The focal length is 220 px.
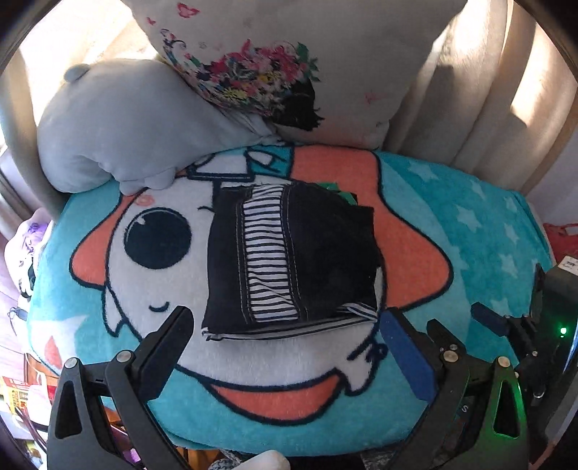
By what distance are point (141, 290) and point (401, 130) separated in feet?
1.474

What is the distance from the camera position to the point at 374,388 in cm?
16.7

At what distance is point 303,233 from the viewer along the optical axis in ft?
0.615

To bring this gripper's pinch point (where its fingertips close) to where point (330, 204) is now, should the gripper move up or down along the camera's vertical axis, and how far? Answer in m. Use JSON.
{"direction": "up", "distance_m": 0.071}

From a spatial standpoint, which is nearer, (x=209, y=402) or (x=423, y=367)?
(x=423, y=367)

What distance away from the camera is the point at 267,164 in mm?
301

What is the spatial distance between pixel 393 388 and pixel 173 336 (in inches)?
8.00

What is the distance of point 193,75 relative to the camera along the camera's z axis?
19.6 centimetres

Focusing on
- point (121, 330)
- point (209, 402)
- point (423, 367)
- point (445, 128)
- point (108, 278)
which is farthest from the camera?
point (445, 128)

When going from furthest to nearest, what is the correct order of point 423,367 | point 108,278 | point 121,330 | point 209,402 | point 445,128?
point 445,128 > point 108,278 > point 121,330 > point 209,402 > point 423,367

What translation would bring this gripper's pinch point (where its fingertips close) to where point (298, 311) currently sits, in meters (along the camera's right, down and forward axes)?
(0.008, 0.017, 0.030)

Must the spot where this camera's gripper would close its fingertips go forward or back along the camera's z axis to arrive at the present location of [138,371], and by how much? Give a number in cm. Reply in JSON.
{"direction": "back", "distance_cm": 7.4}

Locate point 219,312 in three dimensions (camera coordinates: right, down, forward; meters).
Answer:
(-0.056, 0.057, 0.169)

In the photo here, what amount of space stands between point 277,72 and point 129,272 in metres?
0.283

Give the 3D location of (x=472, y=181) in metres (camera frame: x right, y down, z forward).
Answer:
(0.380, -0.126, 0.327)

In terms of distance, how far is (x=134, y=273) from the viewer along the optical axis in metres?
0.216

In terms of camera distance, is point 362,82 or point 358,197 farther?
point 358,197

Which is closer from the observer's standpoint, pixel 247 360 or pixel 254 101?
pixel 247 360

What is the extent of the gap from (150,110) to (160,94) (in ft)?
0.081

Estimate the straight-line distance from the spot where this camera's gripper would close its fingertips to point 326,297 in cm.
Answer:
5.4

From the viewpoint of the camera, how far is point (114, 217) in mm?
256

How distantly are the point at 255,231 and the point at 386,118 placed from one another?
256 mm

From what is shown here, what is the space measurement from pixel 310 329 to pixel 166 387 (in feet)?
0.514

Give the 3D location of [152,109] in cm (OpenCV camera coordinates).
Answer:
(-17.2, -16.9, 20.5)

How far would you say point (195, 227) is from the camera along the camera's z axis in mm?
251

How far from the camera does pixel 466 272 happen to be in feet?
0.757

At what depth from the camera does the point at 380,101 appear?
0.222 meters
